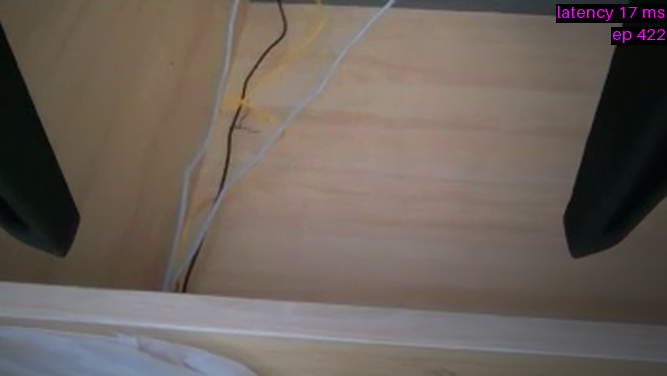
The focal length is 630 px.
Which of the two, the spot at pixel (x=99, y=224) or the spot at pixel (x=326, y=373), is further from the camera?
The spot at pixel (x=99, y=224).
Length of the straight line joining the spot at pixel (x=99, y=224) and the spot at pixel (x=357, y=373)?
About 392 millimeters.
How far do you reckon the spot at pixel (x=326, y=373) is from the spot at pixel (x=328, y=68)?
About 779 millimeters.
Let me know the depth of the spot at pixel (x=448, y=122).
About 973 millimeters.
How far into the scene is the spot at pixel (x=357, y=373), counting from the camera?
About 325 millimeters.
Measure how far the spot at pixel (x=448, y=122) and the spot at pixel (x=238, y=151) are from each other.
About 327 millimeters.
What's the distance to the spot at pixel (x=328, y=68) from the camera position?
About 1048 millimeters.
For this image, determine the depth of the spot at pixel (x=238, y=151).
About 934 millimeters.
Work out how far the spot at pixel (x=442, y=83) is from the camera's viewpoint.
About 1029 millimeters.
